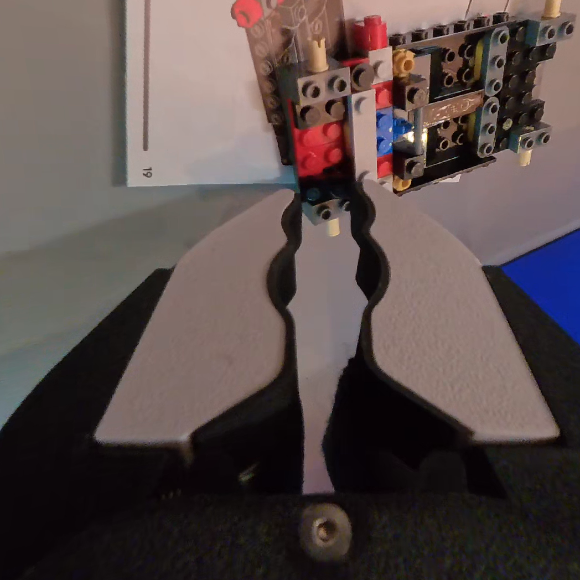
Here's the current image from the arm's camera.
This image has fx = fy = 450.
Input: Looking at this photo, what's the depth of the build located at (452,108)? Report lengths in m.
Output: Its depth is about 0.142 m.
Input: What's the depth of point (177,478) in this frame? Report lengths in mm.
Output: Its depth is about 69 mm.
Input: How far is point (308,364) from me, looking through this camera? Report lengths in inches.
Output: 8.4 in or so.
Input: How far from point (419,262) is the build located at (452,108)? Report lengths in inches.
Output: 3.1 in
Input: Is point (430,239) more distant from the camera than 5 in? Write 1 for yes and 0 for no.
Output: 0
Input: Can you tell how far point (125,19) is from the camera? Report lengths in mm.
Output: It's 103 mm away.
